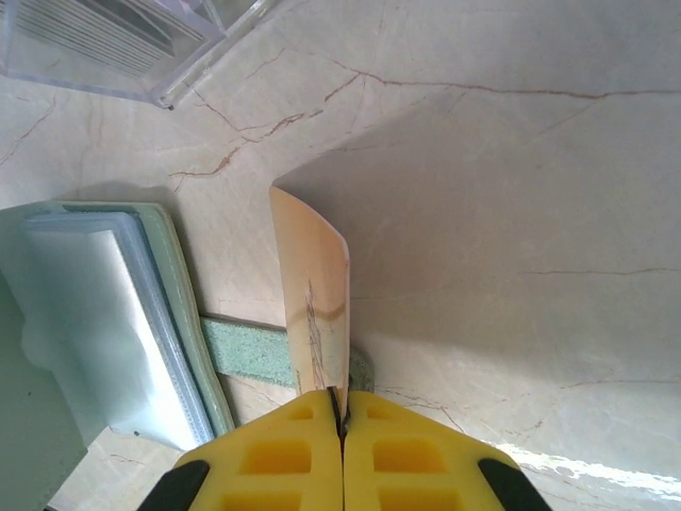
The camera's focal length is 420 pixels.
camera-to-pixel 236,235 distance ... 12.3 centimeters
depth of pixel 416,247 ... 9.8 centimeters
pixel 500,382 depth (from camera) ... 10.1 centimeters
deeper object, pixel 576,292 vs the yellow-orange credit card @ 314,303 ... the yellow-orange credit card @ 314,303
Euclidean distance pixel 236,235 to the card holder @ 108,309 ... 6.1 centimeters
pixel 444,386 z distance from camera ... 11.0 centimeters
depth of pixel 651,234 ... 7.5 centimeters
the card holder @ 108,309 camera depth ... 14.6 centimeters
